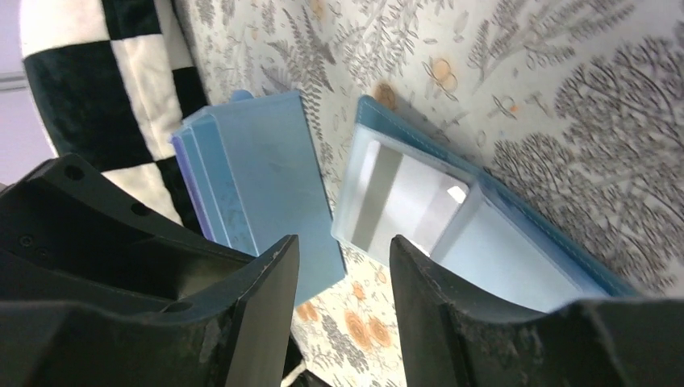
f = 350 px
Query: State which side of the image the floral cloth at 537,82 should be moved toward to align with the gripper.
A. right
B. left
Result: B
Query: On which side of the blue card holder at 376,117 does the gripper appear in the picture, right or left?
A. left
B. right
Result: A
Query: Does the gripper undershoot the blue card holder at 376,117 with its fingertips when it advances 2 inches in its pointing direction?
A. Yes
B. No
Result: A
